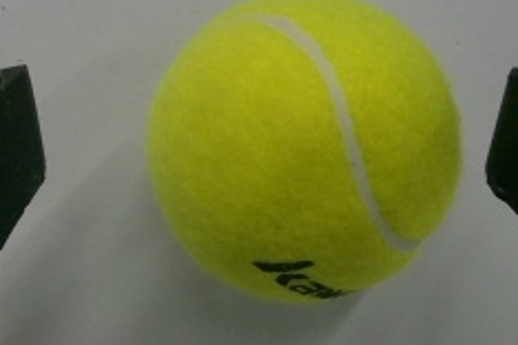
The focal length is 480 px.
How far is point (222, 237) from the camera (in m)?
0.08
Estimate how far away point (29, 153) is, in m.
0.09
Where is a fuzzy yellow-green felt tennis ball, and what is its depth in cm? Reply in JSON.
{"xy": [304, 147], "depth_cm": 7.5}
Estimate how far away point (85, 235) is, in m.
0.12
